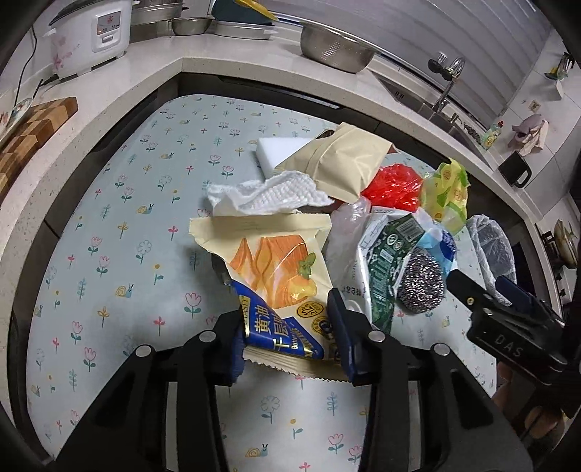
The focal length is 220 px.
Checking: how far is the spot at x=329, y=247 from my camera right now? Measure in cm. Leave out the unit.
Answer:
20.0
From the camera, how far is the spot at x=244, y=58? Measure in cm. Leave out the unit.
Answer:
38.3
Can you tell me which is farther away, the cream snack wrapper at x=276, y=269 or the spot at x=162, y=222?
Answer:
spot at x=162, y=222
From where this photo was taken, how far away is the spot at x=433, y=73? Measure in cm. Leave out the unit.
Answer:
73.9
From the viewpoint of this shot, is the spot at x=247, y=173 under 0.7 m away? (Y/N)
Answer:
Y
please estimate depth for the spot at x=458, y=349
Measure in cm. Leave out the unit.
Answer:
21.9
